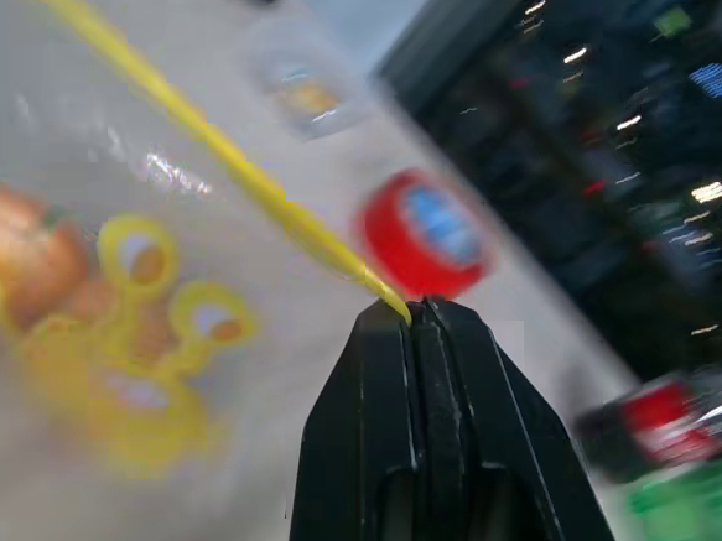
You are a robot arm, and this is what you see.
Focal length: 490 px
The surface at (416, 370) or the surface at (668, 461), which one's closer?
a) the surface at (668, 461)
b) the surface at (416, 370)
b)
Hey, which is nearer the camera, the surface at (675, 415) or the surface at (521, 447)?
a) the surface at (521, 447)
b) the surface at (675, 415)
a)
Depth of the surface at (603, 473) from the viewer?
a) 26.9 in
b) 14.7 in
b)
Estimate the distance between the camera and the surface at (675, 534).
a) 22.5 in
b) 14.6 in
b)
